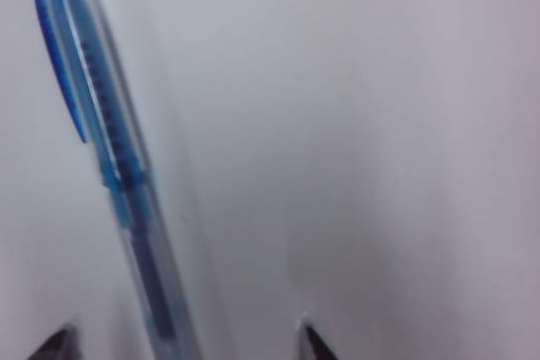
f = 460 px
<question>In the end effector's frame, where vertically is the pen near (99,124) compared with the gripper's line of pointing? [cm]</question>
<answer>up 2.1cm</answer>
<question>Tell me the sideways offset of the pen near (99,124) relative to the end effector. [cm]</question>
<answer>left 2.6cm</answer>
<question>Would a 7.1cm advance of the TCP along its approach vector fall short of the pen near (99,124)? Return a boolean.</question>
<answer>false</answer>
